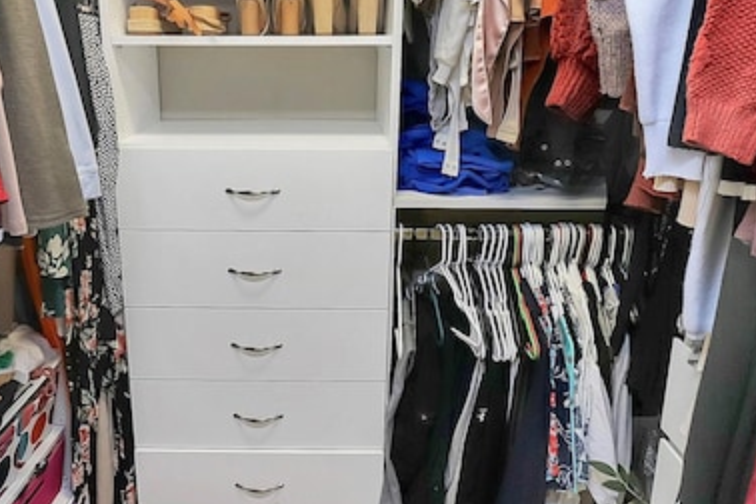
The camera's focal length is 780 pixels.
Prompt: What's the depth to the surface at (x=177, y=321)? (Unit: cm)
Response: 174.9 cm.

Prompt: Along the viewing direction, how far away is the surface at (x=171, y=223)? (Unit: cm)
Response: 168.7 cm.

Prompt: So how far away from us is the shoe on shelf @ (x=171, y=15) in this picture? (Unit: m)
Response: 1.655 m.

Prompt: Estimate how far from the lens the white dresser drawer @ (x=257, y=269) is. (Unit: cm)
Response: 171.3 cm.

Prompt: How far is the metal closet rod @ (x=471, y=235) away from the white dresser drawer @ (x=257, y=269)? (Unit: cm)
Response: 50.6 cm.

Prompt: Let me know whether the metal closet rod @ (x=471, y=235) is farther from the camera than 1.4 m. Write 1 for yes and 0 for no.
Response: 1

